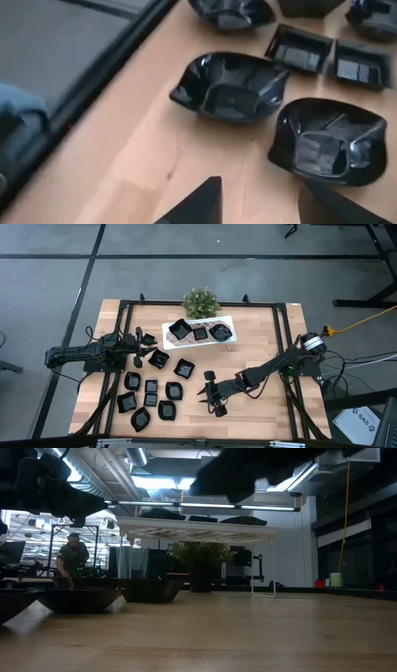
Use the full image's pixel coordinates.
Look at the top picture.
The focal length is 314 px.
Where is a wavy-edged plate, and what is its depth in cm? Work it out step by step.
Position in the image: (328, 139)
Edge pixels: (276, 126), (385, 156)
Apparent span = sqrt((385 - 276)^2 + (156 - 126)^2) = 113 px
Actual span: about 9.0 cm
Distance from the camera = focal length * actual span / apparent span = 314 * 9.0 / 113 = 25.0 cm
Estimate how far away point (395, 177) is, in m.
0.268
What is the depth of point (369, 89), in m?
0.335
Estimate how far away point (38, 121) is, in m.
0.262
